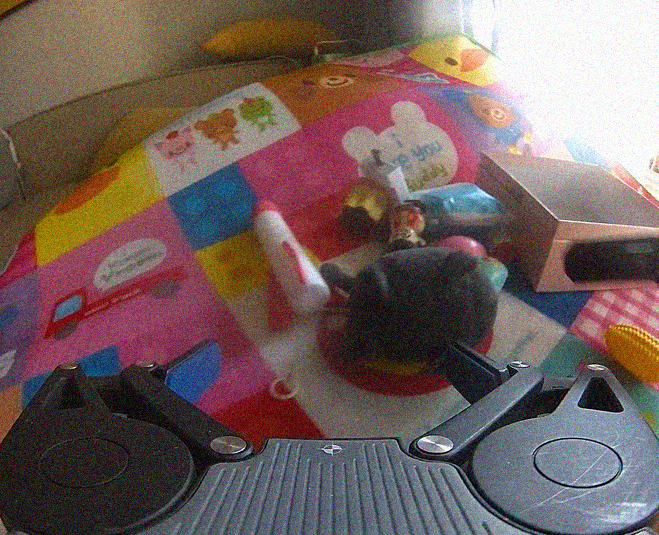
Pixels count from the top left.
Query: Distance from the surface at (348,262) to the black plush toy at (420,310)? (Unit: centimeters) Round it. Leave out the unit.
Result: 15
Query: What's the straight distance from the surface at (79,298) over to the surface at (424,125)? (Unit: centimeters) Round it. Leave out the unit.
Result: 47
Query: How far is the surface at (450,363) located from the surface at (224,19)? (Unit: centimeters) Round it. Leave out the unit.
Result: 132
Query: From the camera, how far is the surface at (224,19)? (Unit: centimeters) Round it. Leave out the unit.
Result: 97
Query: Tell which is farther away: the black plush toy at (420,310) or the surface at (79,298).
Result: surface at (79,298)
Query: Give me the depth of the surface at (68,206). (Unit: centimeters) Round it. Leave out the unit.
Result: 36
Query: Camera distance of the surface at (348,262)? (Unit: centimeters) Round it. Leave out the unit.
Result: 31
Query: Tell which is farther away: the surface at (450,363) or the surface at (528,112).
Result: surface at (528,112)
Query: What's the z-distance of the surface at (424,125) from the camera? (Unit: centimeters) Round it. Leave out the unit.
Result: 44
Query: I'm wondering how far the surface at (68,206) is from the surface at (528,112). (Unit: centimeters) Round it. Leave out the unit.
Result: 70
